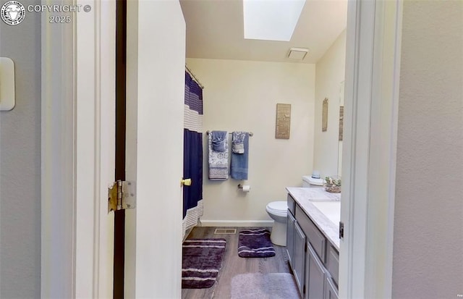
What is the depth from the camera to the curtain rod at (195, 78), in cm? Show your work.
Opposite edges: (185, 67), (203, 88)
Real size across the view ≈ 34.5 cm
Size in the image = √((203 - 185)² + (88 - 67)²) = 28 px
Focal length ≈ 210 px
Distance from the camera = focal length × real size / size in the image = 210 × 34.5 / 28 = 258.8 cm
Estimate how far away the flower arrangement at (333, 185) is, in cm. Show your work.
Opposite edges: (324, 184), (341, 184)
Real size across the view ≈ 15.7 cm
Size in the image = 341 - 324 = 17 px
Distance from the camera = focal length × real size / size in the image = 210 × 15.7 / 17 = 193.9 cm
